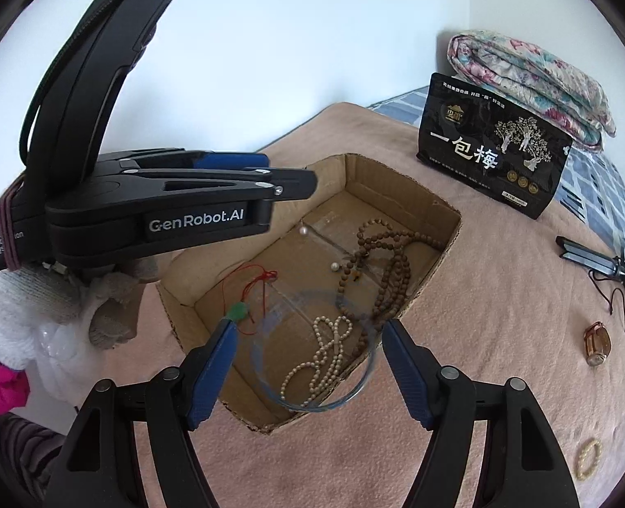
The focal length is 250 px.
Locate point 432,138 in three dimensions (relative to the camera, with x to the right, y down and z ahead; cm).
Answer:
(18.1, -17.5, 32.3)

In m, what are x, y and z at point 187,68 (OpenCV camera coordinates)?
(-0.178, -0.266, 0.254)

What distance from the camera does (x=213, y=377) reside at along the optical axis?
0.267 feet

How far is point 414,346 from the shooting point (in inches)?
3.53

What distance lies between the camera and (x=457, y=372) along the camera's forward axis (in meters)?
0.07

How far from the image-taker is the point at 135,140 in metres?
0.26

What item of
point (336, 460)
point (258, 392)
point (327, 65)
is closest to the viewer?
point (336, 460)

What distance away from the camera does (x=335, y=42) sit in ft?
1.29

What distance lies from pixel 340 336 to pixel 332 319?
0.02 m

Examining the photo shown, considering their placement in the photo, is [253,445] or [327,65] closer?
[253,445]

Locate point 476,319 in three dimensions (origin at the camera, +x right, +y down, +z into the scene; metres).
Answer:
(0.166, 0.065, 0.211)

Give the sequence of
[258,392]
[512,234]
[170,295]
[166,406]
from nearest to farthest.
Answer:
1. [166,406]
2. [258,392]
3. [170,295]
4. [512,234]

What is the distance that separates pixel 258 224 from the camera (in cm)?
8.9

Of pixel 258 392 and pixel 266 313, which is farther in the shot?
pixel 266 313

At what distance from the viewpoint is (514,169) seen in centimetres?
26.3

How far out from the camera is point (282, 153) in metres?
0.41

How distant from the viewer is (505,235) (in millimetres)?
268

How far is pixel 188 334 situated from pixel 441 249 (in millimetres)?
259

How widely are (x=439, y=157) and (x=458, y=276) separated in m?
0.20

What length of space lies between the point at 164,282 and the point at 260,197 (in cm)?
17.6

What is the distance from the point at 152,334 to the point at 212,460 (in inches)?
6.06

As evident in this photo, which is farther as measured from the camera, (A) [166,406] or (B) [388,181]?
(B) [388,181]

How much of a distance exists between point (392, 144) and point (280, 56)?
0.847ft
